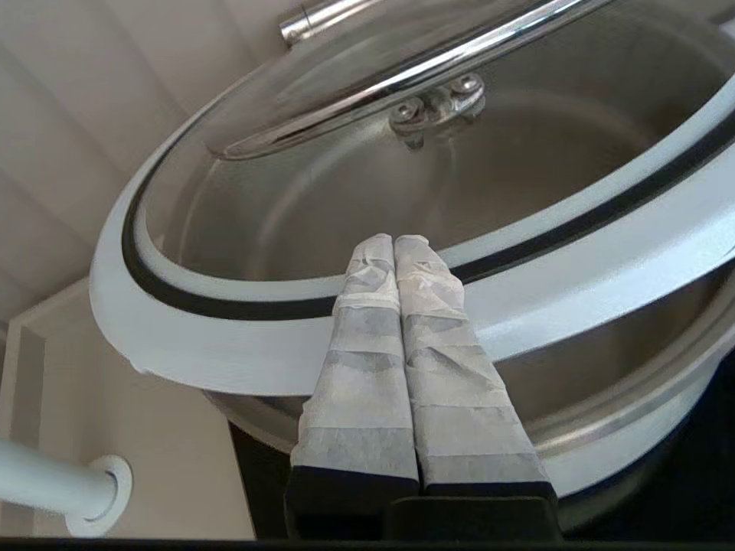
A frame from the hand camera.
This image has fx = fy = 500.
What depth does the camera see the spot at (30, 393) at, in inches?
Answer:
16.8
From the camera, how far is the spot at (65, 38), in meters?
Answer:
0.349
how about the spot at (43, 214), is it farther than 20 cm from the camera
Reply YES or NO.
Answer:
YES
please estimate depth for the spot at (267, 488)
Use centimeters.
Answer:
31.7
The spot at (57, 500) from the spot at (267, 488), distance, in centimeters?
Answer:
14.3
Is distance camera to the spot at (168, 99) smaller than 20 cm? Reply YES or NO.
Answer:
NO
